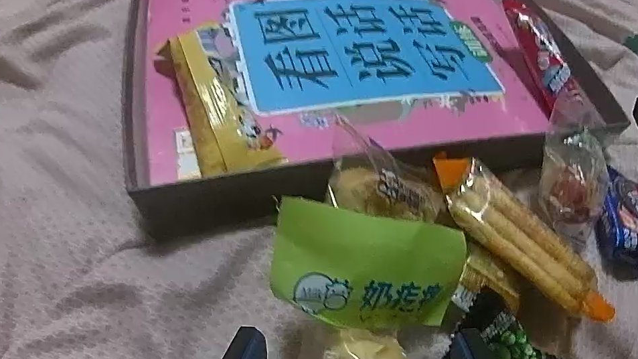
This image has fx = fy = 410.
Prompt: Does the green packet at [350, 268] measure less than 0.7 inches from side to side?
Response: No

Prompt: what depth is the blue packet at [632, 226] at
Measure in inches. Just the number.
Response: 8.1

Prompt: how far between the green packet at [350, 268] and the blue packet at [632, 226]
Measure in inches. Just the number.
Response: 7.0

